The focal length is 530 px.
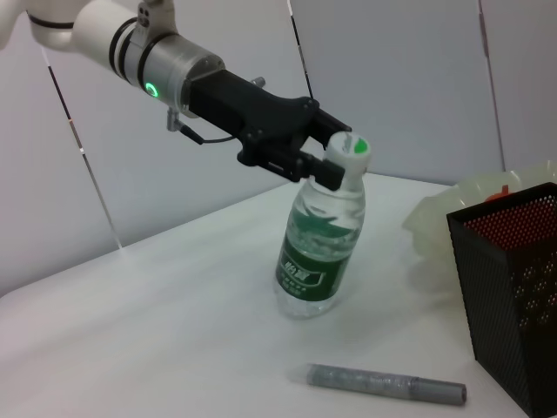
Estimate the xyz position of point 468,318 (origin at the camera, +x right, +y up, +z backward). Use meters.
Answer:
(0.124, -0.073, -0.358)

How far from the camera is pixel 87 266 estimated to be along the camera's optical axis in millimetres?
817

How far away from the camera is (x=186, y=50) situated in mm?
419

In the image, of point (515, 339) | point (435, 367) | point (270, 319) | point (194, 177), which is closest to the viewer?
point (515, 339)

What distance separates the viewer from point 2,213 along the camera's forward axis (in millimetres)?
800

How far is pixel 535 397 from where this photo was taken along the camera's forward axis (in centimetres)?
30.5

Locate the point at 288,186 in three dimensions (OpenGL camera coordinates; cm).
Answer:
(0.8, 4.2, -95.2)

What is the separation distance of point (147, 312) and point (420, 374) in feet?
1.095

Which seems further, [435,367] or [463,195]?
[463,195]

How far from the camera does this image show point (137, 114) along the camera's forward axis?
2.795ft

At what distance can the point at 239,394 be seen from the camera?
40.9cm

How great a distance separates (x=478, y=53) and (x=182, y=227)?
0.518 metres

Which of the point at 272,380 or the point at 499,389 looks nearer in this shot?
the point at 499,389

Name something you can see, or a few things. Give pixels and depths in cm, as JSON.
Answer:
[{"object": "bottle", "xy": [319, 247], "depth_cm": 43.3}]

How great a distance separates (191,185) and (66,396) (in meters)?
0.486

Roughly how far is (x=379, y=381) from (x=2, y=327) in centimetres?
51.9

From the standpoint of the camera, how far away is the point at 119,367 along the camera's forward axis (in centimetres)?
49.6

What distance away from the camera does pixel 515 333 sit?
0.298 m
